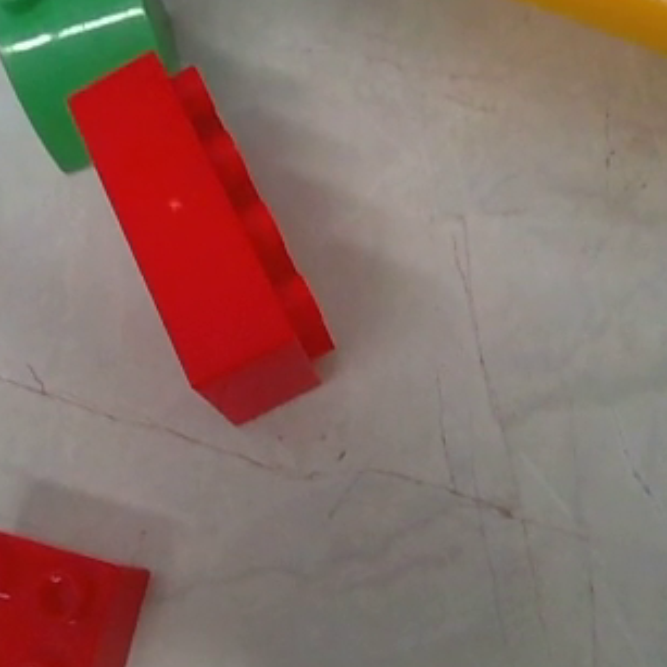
Q1. Using only one horizontal arrow key, which one, right or left, walks a crosshair from the green lego @ (77, 11) onto the red lego @ (240, 316)? Format: JSON
A1. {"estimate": "right"}

Q2. If a scanner moves across this frame left to right, which of the red lego @ (240, 316) or the green lego @ (77, 11) gets scanned earlier? Format: JSON
A2. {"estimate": "the green lego"}

Q3. Sorting the red lego @ (240, 316) and the green lego @ (77, 11) by pixel row counted from the top, largest first, which ends up first in the list: the red lego @ (240, 316) or the green lego @ (77, 11)? Format: JSON
A3. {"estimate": "the red lego"}

